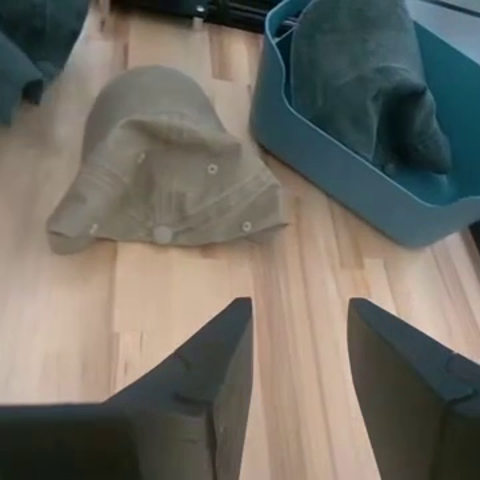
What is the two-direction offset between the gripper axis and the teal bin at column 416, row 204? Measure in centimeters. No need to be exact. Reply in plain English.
The sideways and vertical offset from the gripper's axis to the teal bin at column 416, row 204 is 13 cm right and 5 cm down.

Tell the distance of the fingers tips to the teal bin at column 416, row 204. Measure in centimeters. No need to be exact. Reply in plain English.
The teal bin sits 33 cm from the gripper's fingertips.

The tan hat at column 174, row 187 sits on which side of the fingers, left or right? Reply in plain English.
To grasp the tan hat at column 174, row 187, the jaws have to slide left.

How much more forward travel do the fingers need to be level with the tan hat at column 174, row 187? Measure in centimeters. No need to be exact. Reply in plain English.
The remaining forward travel before the fingers are even with the tan hat at column 174, row 187 is 25 cm.

